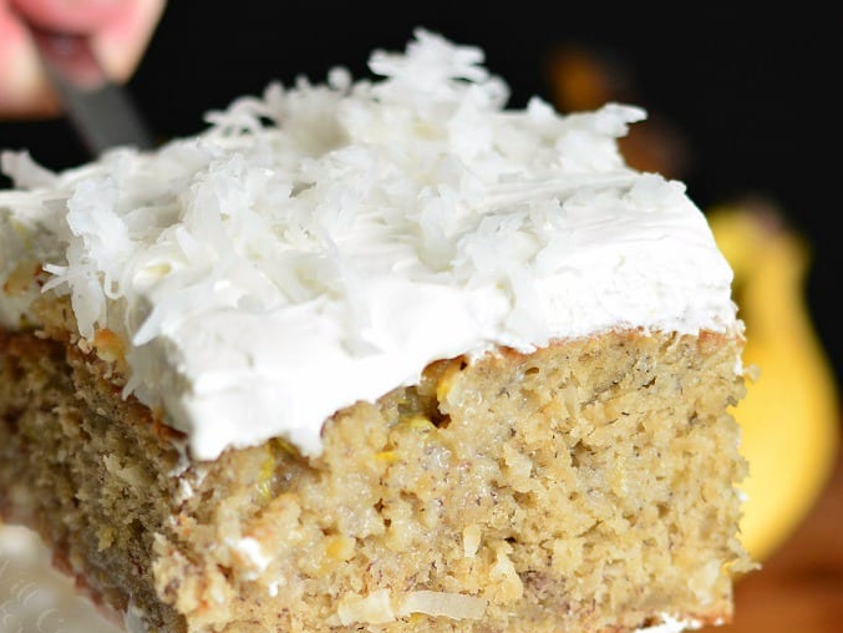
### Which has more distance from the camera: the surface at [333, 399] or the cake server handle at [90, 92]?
The cake server handle at [90, 92].

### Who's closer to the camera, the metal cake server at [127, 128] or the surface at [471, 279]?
The surface at [471, 279].

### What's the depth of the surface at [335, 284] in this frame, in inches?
8.8 in.

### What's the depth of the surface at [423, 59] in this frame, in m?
0.258 m.

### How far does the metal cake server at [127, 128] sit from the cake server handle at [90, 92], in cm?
0.9 cm.

